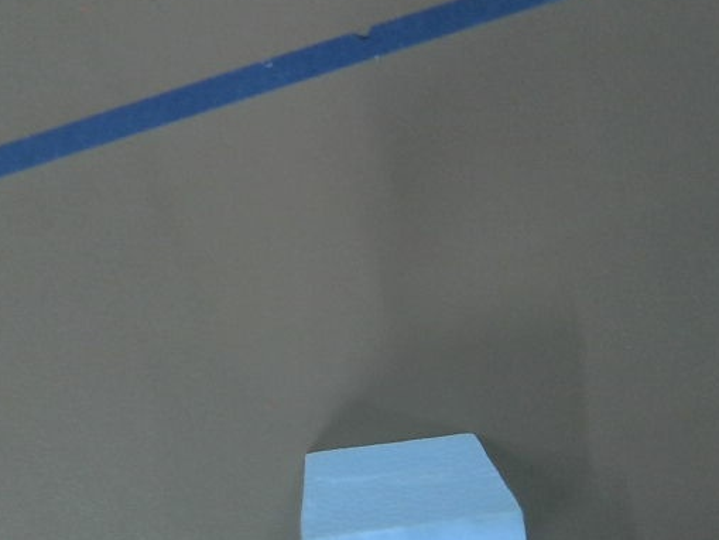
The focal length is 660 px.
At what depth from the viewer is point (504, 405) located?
0.237 metres

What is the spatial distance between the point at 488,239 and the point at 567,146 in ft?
0.134

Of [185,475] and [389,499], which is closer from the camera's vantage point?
[389,499]

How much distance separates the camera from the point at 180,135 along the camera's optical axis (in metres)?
0.218

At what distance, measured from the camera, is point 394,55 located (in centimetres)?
22.0

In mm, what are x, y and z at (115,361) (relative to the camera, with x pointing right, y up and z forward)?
(-86, -32, 225)

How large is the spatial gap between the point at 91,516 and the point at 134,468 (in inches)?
0.98

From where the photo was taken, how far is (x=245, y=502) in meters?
0.235

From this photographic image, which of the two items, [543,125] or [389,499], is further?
[543,125]

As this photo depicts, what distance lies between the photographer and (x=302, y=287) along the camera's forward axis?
0.743 feet

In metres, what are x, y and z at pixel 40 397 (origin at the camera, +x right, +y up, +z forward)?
(-0.113, -0.045, 0.225)

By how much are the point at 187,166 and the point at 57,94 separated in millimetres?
48

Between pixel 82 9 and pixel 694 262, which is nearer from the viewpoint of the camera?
pixel 82 9

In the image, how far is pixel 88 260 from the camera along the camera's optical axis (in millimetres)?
221

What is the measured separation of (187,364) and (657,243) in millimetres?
169

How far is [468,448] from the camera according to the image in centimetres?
22.3

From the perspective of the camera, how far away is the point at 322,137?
221 mm

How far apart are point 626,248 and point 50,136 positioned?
7.86 inches

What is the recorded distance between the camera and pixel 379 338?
0.757 ft

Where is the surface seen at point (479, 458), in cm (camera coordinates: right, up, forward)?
(3.9, -6.1, 21.3)

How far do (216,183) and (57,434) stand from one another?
4.19 inches
